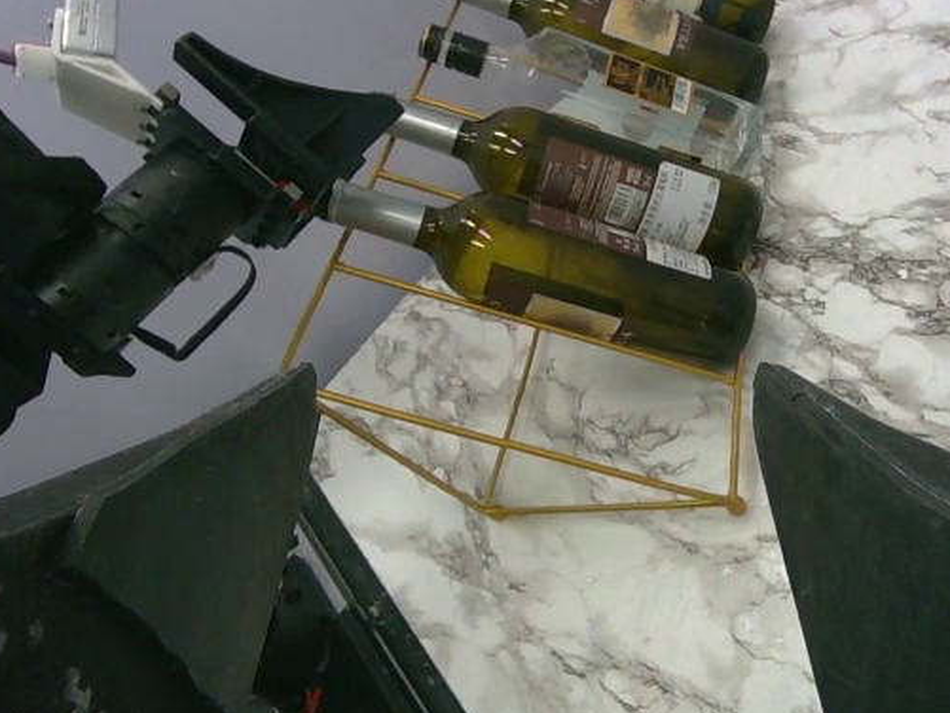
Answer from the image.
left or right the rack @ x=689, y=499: right
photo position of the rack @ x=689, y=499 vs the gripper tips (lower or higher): lower
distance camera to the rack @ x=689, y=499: 478 millimeters
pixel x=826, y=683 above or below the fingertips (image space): below
